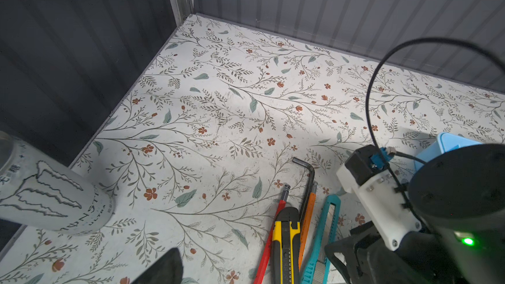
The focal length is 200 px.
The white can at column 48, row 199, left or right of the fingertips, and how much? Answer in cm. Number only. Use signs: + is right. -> -21.3
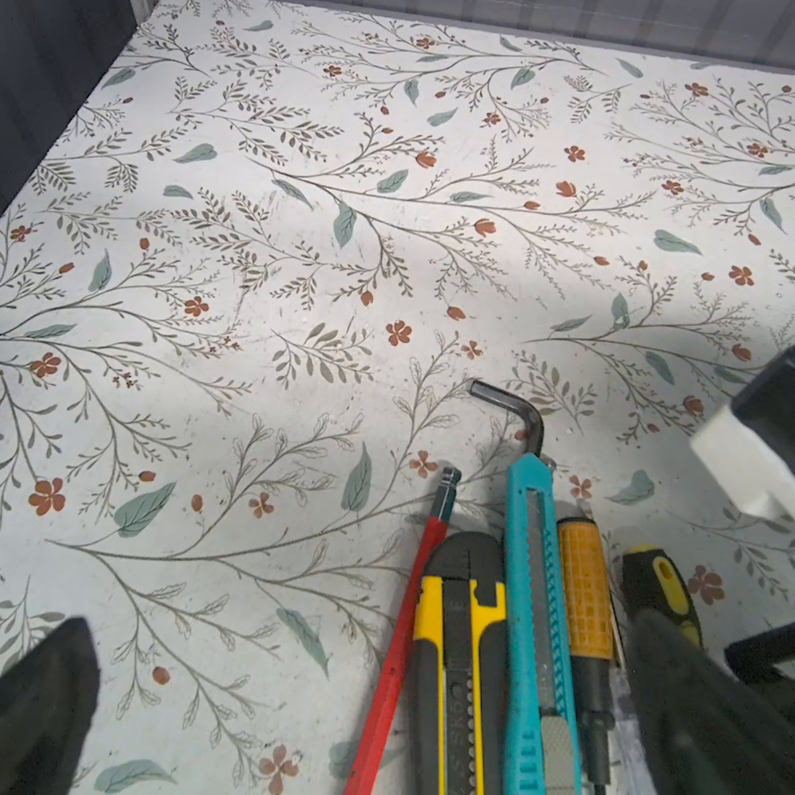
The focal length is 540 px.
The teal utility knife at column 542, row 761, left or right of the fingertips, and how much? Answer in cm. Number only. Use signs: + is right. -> 7.4
